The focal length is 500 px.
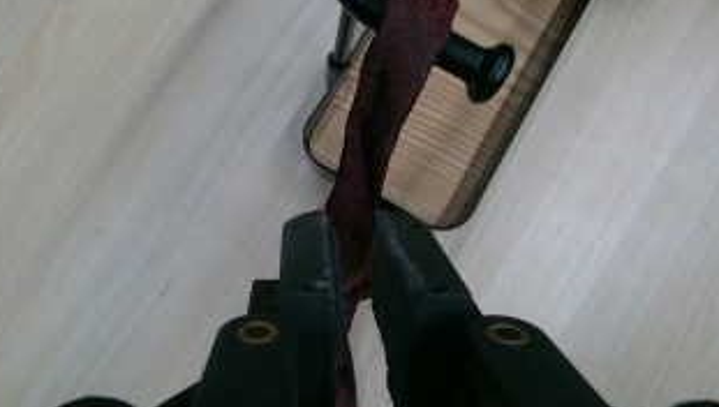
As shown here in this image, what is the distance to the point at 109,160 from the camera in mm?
284

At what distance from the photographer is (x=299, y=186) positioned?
11.46 inches

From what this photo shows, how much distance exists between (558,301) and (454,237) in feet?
0.226

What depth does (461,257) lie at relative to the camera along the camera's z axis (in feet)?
0.963

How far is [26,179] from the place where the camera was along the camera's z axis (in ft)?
0.913

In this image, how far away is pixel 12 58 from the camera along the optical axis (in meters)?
0.288

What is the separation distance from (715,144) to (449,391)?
0.309 m

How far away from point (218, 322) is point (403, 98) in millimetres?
222

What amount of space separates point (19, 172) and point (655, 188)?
373 millimetres

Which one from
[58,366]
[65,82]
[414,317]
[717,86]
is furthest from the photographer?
[717,86]

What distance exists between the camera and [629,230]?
0.304 meters

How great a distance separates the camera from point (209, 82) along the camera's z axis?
295mm

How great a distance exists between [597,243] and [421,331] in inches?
10.07

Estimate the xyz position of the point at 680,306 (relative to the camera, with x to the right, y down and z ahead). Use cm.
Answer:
(18.1, 5.9, 30.1)

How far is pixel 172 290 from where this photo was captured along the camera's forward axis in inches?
10.89

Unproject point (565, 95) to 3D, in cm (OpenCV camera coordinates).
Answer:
(12.0, -6.3, 31.2)

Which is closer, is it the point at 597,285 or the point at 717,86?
the point at 597,285

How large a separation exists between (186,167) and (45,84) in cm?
10.2

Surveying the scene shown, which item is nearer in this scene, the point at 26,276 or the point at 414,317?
the point at 414,317

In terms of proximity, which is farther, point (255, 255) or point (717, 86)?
point (717, 86)

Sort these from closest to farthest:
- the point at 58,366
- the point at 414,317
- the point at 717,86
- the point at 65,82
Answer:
1. the point at 414,317
2. the point at 58,366
3. the point at 65,82
4. the point at 717,86

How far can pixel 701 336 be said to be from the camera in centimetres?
29.9

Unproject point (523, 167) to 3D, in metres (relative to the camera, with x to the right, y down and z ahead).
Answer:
(0.094, -0.021, 0.304)
